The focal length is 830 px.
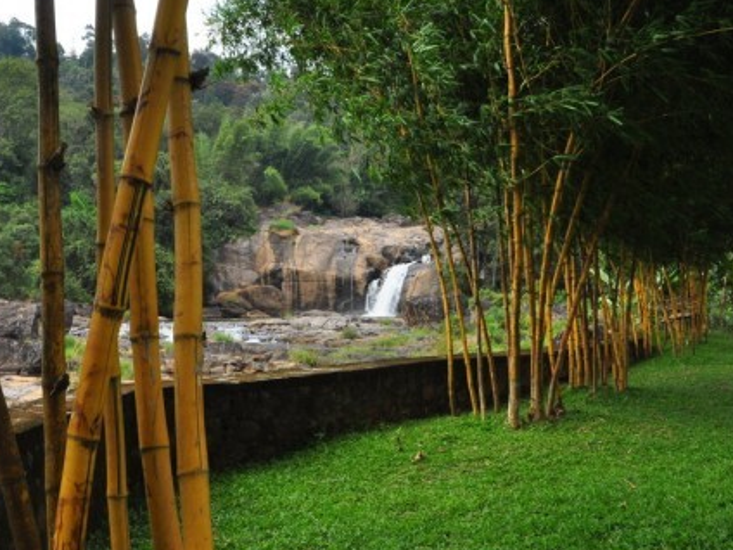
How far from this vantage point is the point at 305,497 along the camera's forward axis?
4.01m

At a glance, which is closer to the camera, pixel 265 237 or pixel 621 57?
pixel 621 57

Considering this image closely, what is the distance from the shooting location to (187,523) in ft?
3.64

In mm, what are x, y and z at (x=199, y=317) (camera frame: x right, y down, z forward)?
(-232, 59, 1143)

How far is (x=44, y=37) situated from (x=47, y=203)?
0.24 metres

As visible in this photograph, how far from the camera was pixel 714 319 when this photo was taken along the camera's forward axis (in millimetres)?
20809

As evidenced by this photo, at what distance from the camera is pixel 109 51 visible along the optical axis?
1279 millimetres

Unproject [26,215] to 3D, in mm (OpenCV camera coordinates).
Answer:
(-7931, -1393, 19035)

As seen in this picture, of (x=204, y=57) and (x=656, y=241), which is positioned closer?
(x=656, y=241)

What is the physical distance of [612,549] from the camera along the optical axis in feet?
10.00

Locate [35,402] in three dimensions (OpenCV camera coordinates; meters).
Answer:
(-1.56, 0.60, 3.88)

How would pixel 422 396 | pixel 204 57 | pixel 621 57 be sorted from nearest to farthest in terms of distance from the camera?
pixel 621 57
pixel 422 396
pixel 204 57

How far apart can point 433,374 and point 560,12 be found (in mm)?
2971

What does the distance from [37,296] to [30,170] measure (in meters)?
7.27

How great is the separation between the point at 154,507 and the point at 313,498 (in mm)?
2874

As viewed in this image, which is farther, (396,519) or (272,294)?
(272,294)

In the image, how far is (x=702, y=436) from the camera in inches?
204

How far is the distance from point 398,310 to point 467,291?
2.85 meters

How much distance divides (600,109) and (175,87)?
3.71 m

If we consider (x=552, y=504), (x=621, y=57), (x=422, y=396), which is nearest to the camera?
(x=552, y=504)

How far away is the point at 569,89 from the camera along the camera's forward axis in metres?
4.44

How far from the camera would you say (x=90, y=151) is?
24298 mm

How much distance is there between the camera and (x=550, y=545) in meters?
3.13
